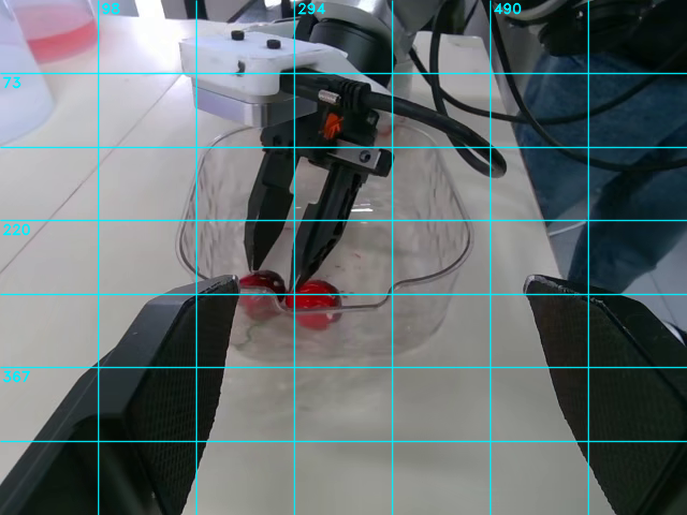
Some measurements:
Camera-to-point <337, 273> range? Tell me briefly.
Depth: 28.8 centimetres.
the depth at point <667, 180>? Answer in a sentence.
Point <667, 180> sits about 70.4 centimetres away.
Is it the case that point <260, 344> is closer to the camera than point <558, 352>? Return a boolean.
False
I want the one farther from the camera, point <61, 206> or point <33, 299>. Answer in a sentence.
It's point <61, 206>.
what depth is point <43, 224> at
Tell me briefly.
Somewhere near 32.3 centimetres.
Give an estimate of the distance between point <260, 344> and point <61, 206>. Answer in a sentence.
It's about 22.8 centimetres.
